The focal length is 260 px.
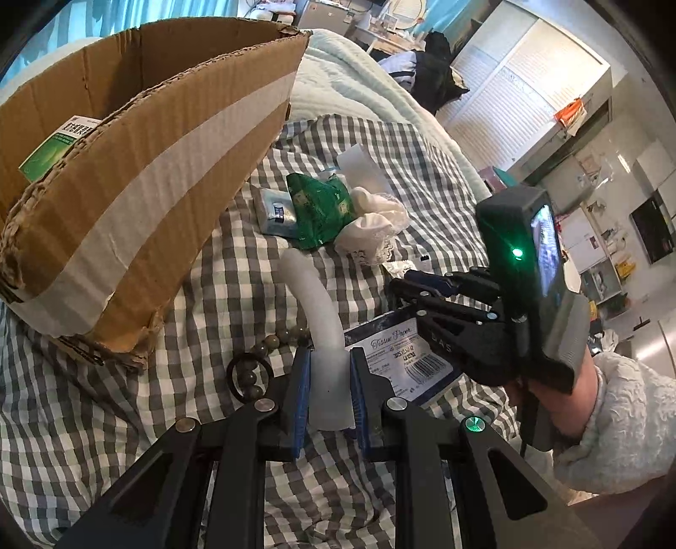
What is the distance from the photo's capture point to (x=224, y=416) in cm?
16.1

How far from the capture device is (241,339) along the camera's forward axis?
0.18 metres

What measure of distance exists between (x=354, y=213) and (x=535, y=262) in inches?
6.60

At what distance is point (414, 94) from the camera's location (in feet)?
4.73

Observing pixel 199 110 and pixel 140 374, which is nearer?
pixel 199 110

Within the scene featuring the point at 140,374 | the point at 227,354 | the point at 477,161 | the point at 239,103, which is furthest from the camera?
the point at 477,161

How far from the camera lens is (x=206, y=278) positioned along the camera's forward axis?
174 mm

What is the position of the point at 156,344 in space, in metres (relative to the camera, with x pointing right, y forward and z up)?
(-0.119, 0.146, -0.040)

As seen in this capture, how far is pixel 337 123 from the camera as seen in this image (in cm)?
31.7

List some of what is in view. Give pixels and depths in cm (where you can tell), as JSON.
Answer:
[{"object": "green-and-white carton", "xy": [55, 144]}, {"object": "curved white foam tube", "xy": [315, 304], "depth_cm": 12.8}]

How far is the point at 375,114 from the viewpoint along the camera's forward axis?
1.237 feet

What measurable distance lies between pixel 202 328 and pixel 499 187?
1.66 meters

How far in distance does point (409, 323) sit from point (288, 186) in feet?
0.54

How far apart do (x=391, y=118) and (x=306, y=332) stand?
0.39m

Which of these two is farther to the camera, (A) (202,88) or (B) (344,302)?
(B) (344,302)

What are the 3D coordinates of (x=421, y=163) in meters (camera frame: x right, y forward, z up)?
(0.144, 0.358, 0.195)

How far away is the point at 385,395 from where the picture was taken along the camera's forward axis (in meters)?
0.08

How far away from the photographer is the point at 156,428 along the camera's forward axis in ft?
0.41
